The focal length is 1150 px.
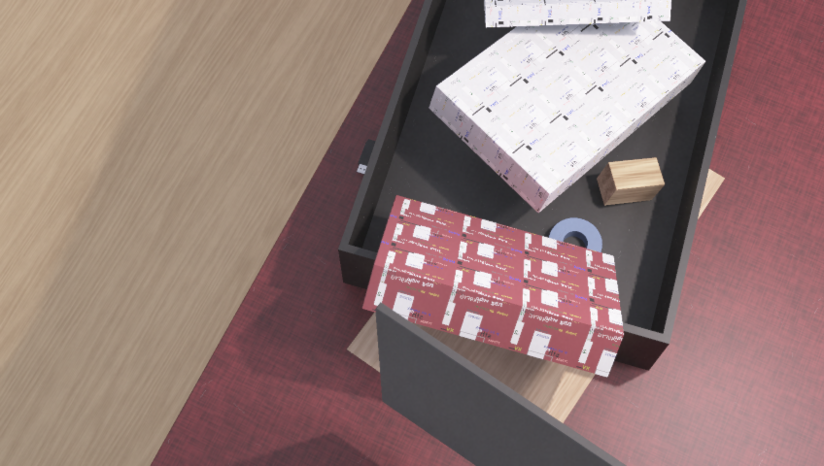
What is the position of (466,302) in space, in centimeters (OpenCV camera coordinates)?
(6.0, 7.6, 126.3)

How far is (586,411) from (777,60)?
22.60 inches

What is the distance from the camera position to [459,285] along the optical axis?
1262mm

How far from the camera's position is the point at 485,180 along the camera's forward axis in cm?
152.6

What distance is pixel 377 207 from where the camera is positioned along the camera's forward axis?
4.956ft

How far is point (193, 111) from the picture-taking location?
7.962 ft

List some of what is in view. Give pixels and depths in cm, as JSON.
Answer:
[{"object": "USB stick", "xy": [365, 156], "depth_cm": 153.2}]

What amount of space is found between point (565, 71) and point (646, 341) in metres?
0.358

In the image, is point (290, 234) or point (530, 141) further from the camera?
point (290, 234)

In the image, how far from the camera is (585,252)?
1.431 m

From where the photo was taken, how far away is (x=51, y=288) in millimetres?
2280

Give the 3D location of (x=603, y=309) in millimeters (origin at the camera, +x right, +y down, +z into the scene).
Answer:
(217, 86, 1302)

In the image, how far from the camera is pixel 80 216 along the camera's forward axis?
2.337 meters

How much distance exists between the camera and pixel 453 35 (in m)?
1.607

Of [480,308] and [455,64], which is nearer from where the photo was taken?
[480,308]

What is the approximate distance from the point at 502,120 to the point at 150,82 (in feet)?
4.129

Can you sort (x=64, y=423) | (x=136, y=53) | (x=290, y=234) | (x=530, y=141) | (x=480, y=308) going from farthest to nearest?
(x=136, y=53) → (x=64, y=423) → (x=290, y=234) → (x=530, y=141) → (x=480, y=308)

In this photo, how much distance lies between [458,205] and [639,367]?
0.312 meters
